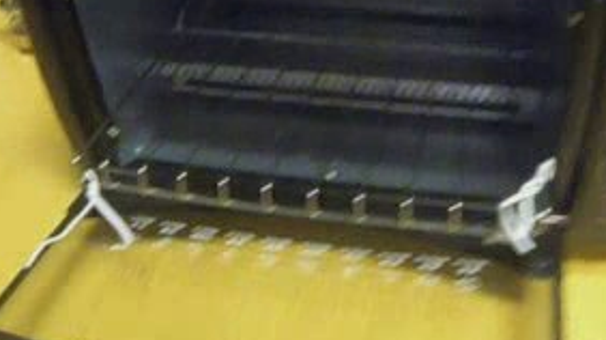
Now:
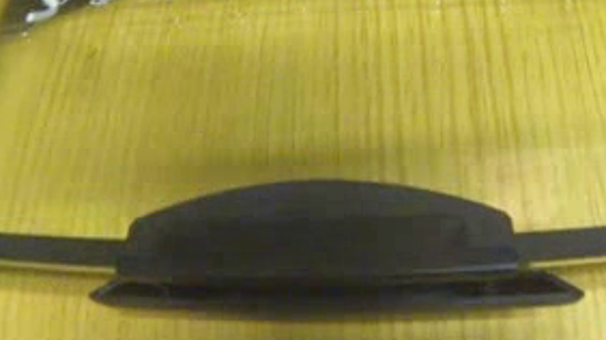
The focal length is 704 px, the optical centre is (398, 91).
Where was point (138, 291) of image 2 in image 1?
out of view
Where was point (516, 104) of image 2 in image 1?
out of view
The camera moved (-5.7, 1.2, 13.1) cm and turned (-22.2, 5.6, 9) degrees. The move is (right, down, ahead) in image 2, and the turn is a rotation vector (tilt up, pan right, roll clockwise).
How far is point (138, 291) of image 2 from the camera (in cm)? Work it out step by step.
In image 1: out of view, so can't triangulate
Estimated depth ≈ 17.6 cm
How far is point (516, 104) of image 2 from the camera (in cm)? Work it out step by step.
In image 1: out of view, so can't triangulate
Estimated depth ≈ 20.7 cm
